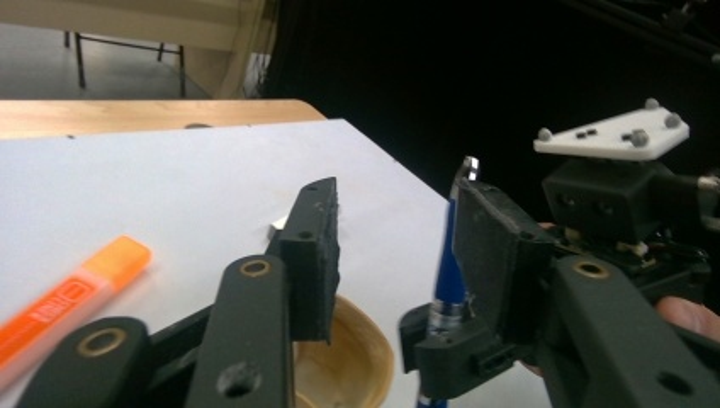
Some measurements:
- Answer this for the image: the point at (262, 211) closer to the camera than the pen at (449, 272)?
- No.
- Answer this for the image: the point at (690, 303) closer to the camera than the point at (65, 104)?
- Yes.
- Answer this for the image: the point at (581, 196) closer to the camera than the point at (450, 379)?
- No.
